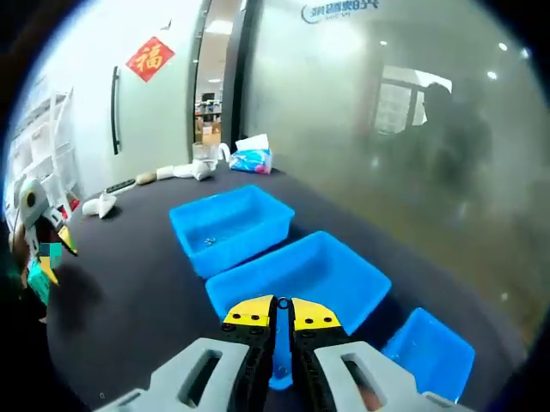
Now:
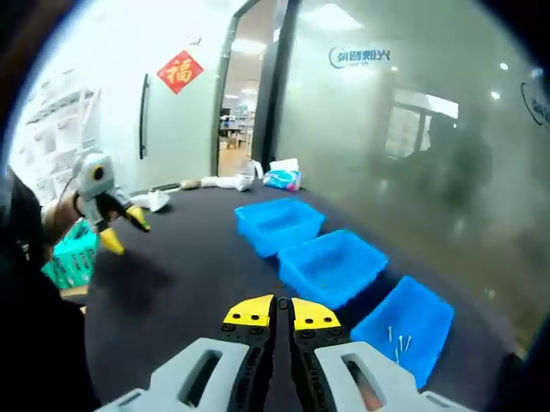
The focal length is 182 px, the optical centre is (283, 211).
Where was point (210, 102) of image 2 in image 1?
[182, 87]
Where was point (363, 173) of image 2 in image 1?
[351, 148]
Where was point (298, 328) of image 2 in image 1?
on the gripper
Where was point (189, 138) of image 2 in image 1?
[163, 126]
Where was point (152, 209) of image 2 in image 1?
[100, 215]
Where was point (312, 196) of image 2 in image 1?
[287, 179]
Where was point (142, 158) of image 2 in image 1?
[116, 153]
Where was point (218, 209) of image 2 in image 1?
[167, 206]
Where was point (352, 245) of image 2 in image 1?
[335, 256]
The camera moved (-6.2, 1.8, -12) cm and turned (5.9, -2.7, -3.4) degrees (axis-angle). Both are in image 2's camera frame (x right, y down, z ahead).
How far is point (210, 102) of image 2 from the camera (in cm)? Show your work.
Same point in image 1: (182, 87)
Lens distortion: too large to triangulate
Estimated depth ≈ 134.0 cm
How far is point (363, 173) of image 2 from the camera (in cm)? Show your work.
Same point in image 1: (351, 148)
Lens distortion: too large to triangulate
Estimated depth ≈ 48.8 cm
